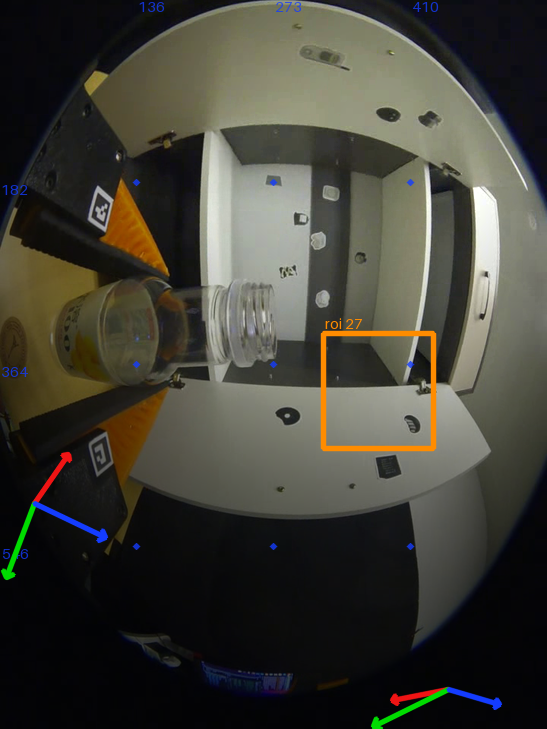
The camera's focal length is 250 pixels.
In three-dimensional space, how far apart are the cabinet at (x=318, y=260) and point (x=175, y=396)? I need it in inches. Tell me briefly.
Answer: The distance is about 19.5 inches.
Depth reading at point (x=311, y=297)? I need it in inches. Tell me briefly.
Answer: Roughly 24.4 inches from the viewpoint.
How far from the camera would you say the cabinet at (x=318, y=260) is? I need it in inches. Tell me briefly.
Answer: That's 22.5 inches.
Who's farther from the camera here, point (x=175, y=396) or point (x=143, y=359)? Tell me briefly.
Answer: Point (x=175, y=396) is the farther one.
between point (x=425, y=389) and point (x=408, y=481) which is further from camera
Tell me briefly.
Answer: Point (x=425, y=389) is further.
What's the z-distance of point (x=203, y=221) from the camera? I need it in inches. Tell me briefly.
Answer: Approximately 12.2 inches.
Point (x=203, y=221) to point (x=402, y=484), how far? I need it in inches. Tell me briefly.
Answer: The distance is about 19.3 inches.
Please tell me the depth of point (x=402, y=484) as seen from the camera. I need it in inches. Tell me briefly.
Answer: Somewhere near 9.6 inches.
